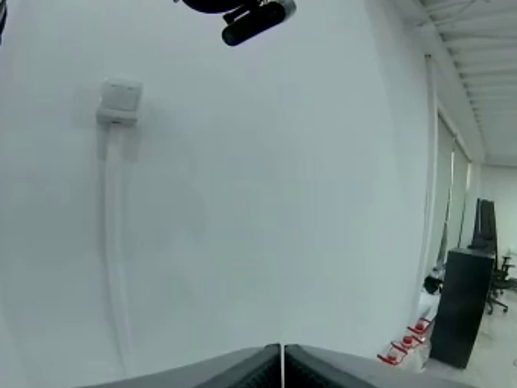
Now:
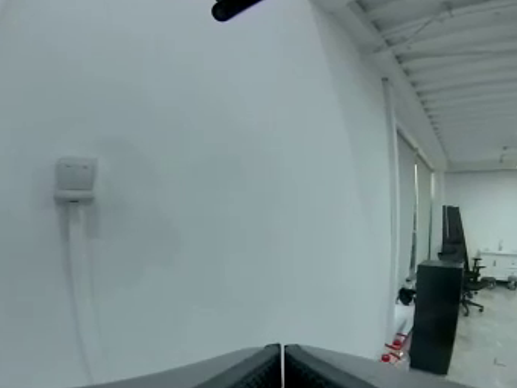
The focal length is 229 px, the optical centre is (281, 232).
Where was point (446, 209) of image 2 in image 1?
[480, 202]
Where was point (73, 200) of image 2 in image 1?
[115, 120]
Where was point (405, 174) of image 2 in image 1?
[442, 160]
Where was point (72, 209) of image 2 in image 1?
[112, 130]
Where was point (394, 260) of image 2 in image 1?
[424, 246]
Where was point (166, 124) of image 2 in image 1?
[212, 62]
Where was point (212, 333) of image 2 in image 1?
[240, 280]
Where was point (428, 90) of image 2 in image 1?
[470, 73]
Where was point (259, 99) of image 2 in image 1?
[303, 53]
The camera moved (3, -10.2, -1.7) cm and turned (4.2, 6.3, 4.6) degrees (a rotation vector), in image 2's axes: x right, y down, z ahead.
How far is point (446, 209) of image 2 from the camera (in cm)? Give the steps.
In image 1: (480, 202)
Lens distortion: too large to triangulate
Depth: about 428.9 cm
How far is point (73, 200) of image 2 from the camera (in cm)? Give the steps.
In image 1: (115, 120)
Lens distortion: too large to triangulate
Depth: about 37.1 cm
